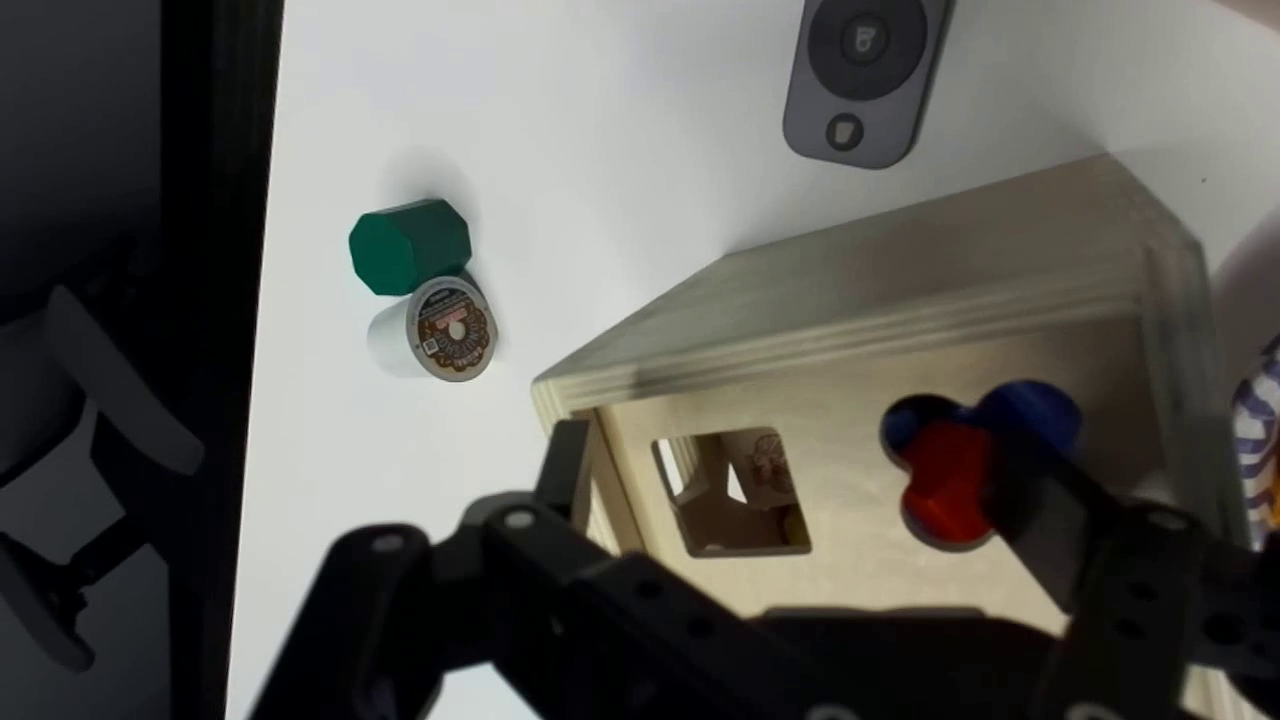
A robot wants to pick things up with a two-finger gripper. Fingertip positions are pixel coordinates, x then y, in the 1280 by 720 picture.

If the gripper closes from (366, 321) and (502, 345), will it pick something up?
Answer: Yes

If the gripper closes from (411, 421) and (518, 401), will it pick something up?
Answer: No

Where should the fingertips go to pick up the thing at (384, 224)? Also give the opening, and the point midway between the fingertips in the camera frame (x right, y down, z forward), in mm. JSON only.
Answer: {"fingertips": [[363, 304], [471, 273]], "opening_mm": 76, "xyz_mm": [-113, -36, 360]}

